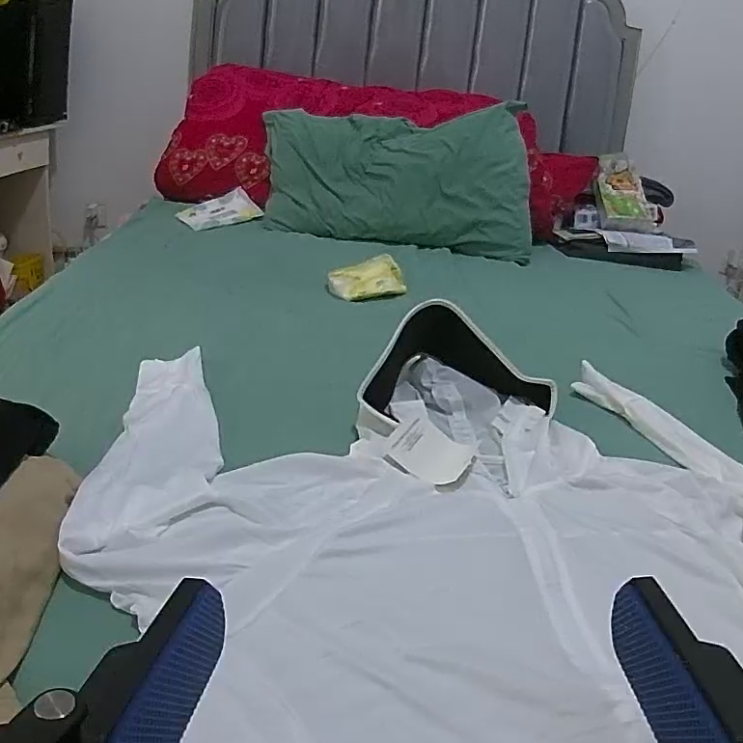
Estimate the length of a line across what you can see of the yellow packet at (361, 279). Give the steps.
Real size ≈ 12.4 cm
Opposite edges: (327, 287), (400, 272)
Size in the image = √((400 − 327)² + (287 − 272)²) = 75 px
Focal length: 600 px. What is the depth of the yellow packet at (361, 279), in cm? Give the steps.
Depth = focal length × real size ÷ size in the image = 600 × 12.4 ÷ 75 = 99.2 cm
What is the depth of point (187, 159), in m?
1.37
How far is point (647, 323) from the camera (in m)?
1.02
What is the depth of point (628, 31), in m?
1.63
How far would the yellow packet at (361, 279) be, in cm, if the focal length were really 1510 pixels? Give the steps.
Depth = focal length × real size ÷ size in the image = 1510 × 12.4 ÷ 75 = 249.7 cm
